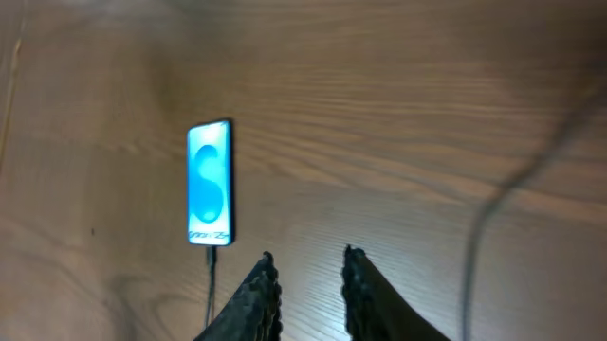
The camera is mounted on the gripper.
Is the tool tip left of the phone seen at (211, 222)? Nope.
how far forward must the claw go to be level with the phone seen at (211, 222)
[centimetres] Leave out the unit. 25.4
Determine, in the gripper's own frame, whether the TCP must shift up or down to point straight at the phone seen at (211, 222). down
